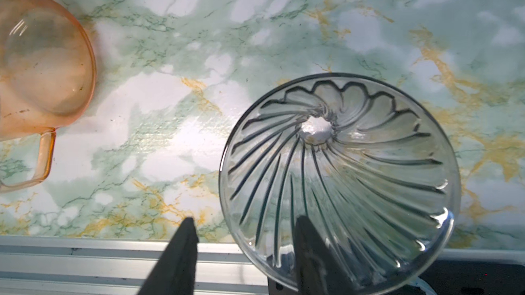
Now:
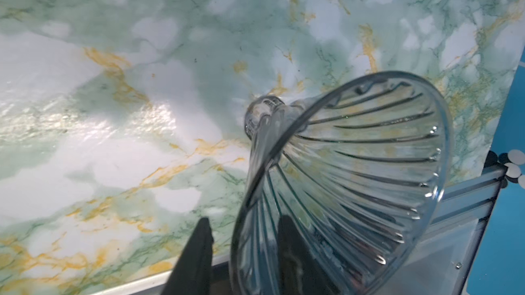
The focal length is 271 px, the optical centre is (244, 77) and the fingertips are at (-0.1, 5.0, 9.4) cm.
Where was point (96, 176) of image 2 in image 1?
[194, 159]
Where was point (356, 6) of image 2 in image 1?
[400, 12]
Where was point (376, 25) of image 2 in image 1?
[436, 27]
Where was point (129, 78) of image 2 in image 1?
[206, 95]
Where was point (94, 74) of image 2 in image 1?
[187, 93]
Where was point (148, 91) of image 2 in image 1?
[218, 102]
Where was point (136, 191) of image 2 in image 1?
[219, 174]
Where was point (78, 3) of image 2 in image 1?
[175, 52]
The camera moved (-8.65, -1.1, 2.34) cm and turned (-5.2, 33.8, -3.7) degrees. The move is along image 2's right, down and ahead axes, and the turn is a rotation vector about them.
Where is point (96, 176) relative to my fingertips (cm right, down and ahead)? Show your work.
In image 1: (194, 159)
Lens distortion: small
With the camera's turn undone = (194, 159) rotated by (5.2, -33.8, 3.7) degrees = (-22, 146)
Shift in x = -22 - 96 = -118 px
Pixels from centre = -22 - 244 = -266 px
Depth = (focal length × move right - pixels from centre × move ahead) / shift = (271 × (-8.65) - (-266) × 2.34) / (-118) = (-2344.15 - (-622.44)) / (-118) = -1721.71 / (-118) = 14.6 cm
Right of the camera ≈ -8.1 cm
Down from the camera ≈ 5.1 cm
Offset = (right, down, depth) - fingertips = (-8.1, 5.1, 14.6) - (-0.1, 5.0, 9.4) = (-8.0, 0.1, 5.2) cm
If I closed now, would that point be between the fingertips? no
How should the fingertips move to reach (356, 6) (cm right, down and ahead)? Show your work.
In image 1: (400, 12)
Lens distortion: small
With the camera's turn undone = (400, 12) rotated by (5.2, -33.8, 3.7) degrees = (231, 0)
Shift in x = 231 - 356 = -125 px
Pixels from centre = 231 - 244 = -13 px
Depth = (focal length × move right - pixels from centre × move ahead) / shift = (271 × (-8.65) - (-13) × 2.34) / (-125) = (-2344.15 - (-30.42)) / (-125) = -2313.73 / (-125) = 18.5 cm
Right of the camera ≈ 7.6 cm
Down from the camera ≈ -4.6 cm
Offset = (right, down, depth) - fingertips = (7.6, -4.6, 18.5) - (-0.1, 5.0, 9.4) = (7.7, -9.6, 9.1) cm
If I closed now, would that point be between the fingertips? no
